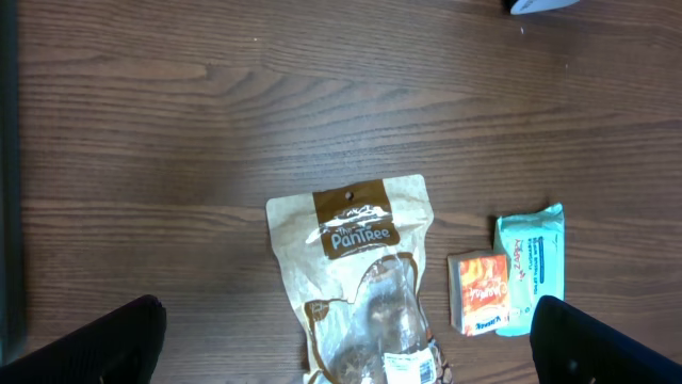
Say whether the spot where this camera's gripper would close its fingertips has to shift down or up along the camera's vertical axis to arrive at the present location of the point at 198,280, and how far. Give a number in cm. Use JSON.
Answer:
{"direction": "down", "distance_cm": 4.4}

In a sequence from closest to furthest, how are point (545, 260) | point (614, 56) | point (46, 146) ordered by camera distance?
point (46, 146), point (545, 260), point (614, 56)

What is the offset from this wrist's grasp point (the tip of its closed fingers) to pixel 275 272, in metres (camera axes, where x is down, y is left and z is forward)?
(0.040, 0.060, 0.225)

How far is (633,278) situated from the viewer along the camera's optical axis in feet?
1.32

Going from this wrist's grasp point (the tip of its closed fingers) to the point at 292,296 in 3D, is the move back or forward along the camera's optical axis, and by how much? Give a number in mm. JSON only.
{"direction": "forward", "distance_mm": 220}

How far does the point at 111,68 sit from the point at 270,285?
229 mm

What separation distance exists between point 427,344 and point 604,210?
25.8cm

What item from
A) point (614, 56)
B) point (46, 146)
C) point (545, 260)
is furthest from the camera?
point (614, 56)

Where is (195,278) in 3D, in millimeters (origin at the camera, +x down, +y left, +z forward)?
(77, 130, 307)

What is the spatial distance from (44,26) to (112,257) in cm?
19.4

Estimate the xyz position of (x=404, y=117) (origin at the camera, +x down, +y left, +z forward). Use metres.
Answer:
(-0.073, -0.061, 0.338)

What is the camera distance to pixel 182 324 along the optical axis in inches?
12.08

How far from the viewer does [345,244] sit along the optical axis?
0.30 metres

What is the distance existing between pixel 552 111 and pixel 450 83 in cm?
12.3

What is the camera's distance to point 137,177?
0.29m

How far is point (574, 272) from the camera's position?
386 millimetres

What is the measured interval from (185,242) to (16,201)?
0.13 metres

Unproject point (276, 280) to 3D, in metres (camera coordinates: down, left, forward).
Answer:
(0.081, 0.061, 0.321)

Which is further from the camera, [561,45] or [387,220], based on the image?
[561,45]

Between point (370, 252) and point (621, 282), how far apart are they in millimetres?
319

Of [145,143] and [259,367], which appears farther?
[259,367]

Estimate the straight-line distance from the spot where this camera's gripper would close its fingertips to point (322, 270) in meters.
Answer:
0.21

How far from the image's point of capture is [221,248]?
0.31 metres

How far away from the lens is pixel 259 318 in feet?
1.05

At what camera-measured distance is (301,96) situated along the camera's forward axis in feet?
1.04

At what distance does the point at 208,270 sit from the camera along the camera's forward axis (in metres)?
0.31

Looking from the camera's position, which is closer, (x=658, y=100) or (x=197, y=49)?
(x=197, y=49)
